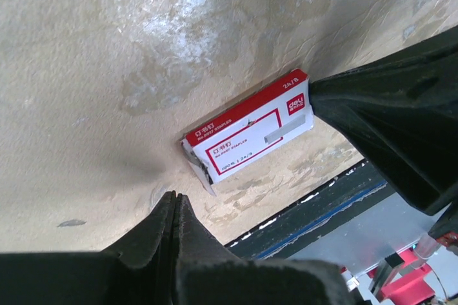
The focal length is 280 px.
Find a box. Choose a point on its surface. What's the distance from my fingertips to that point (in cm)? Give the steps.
Where the fingertips would meet: pixel (176, 198), depth ≈ 14.8 cm
Box: pixel (271, 117), depth ≈ 14.4 cm
Ahead = object depth − fingertip depth = 14.4 − 14.8 = -0.4 cm
Right of the fingertips ≈ 5.0 cm
Down from the fingertips ≈ -4.2 cm
Distance = √(ahead² + right² + down²) = √((-0.4)² + 5.0² + (-4.2)²) = 6.5 cm
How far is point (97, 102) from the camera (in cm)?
11.4
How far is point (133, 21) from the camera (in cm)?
9.8
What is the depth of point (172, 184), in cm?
16.9
